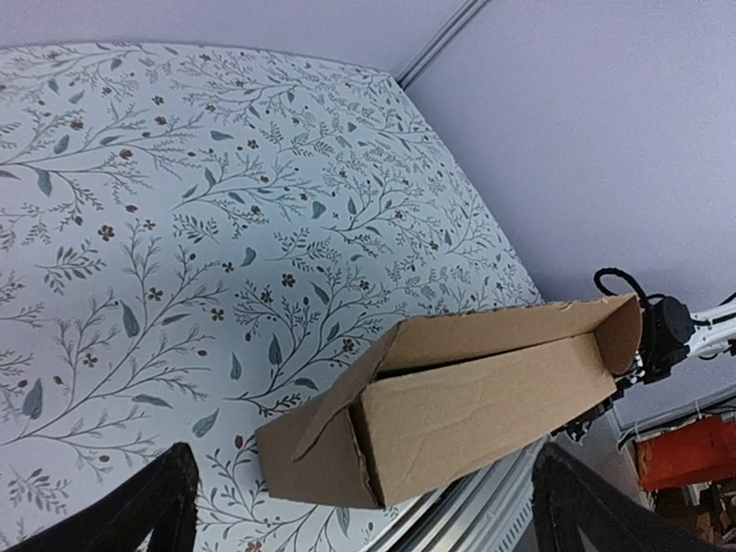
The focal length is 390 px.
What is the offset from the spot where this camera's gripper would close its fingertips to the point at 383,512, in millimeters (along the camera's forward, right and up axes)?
(252, 19, -192)

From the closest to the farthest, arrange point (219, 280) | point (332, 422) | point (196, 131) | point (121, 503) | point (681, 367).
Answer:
1. point (121, 503)
2. point (332, 422)
3. point (219, 280)
4. point (196, 131)
5. point (681, 367)

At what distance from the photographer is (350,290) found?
0.466m

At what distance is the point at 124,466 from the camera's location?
0.782 ft

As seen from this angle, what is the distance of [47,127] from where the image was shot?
314 millimetres

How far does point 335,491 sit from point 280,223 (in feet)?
1.083

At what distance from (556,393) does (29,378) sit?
15.45 inches

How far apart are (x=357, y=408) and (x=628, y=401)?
0.878 m

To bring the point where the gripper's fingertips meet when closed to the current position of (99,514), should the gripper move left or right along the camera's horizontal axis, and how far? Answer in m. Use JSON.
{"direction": "left", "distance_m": 0.052}

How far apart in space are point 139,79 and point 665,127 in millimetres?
886

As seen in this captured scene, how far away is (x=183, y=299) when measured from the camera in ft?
1.109

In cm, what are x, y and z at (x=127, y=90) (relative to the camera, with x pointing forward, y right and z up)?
(40.2, -30.2, 22.9)

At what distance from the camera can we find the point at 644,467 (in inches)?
27.95

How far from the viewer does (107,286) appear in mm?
297

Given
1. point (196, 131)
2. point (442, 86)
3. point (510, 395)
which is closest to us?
point (510, 395)

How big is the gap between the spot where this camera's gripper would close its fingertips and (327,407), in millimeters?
96

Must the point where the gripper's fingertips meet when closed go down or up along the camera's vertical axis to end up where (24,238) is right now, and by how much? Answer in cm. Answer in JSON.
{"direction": "up", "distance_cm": 8.1}

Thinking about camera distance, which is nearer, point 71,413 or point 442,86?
point 71,413

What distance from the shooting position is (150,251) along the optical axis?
1.109ft

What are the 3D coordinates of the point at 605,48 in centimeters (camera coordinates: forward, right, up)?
(59.9, 48.4, 44.4)

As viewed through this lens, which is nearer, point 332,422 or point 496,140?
point 332,422

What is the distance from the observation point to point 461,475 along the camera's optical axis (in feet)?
0.565

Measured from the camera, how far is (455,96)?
857mm

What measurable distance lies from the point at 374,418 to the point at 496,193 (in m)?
0.779

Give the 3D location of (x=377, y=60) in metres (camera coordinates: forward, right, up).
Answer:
(0.814, 0.031, 0.481)

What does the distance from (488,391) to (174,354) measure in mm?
256

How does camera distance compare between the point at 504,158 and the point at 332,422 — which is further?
the point at 504,158
